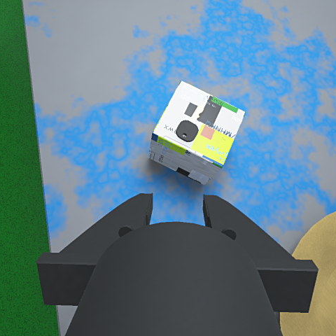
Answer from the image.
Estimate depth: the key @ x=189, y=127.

Around 25.8 cm

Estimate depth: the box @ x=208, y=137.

Around 26.1 cm

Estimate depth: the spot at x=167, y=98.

Around 34.9 cm

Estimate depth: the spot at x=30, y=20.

Around 35.8 cm

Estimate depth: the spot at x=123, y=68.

Around 35.4 cm

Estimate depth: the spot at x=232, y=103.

Around 35.9 cm

